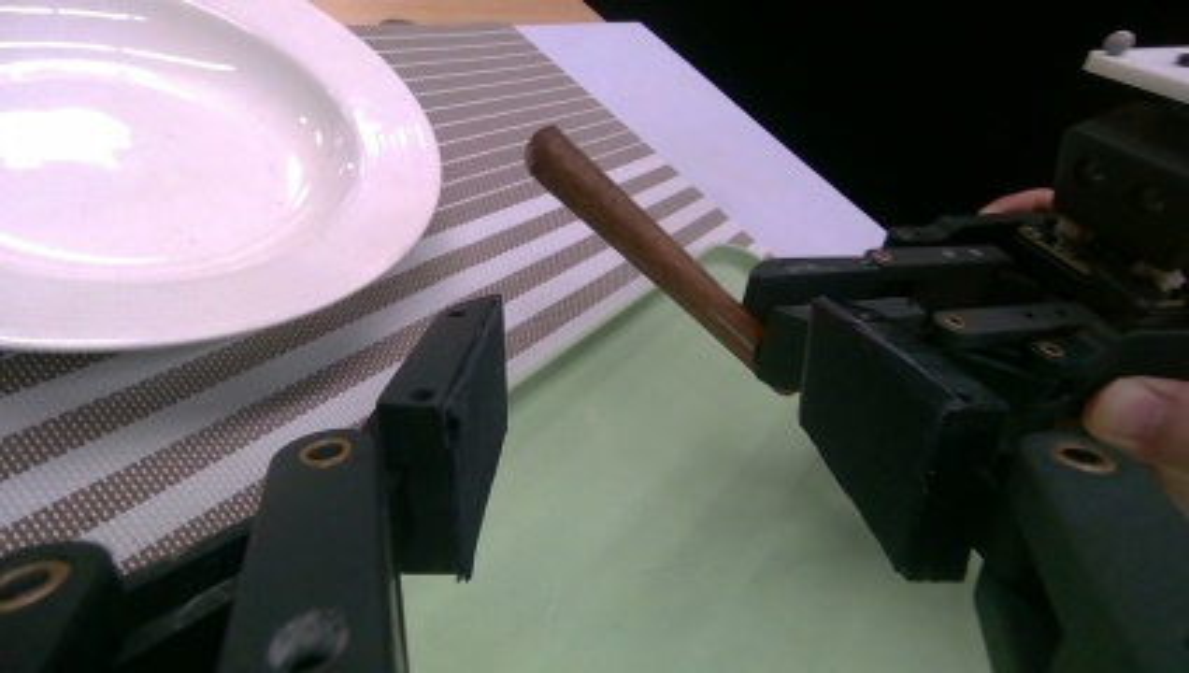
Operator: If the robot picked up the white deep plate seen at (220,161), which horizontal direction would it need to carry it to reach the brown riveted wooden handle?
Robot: right
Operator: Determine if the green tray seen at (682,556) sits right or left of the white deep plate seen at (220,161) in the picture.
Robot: right
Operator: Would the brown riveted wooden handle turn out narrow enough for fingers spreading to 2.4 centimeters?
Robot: yep
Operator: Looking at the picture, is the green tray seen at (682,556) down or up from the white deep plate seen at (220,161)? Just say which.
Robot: down
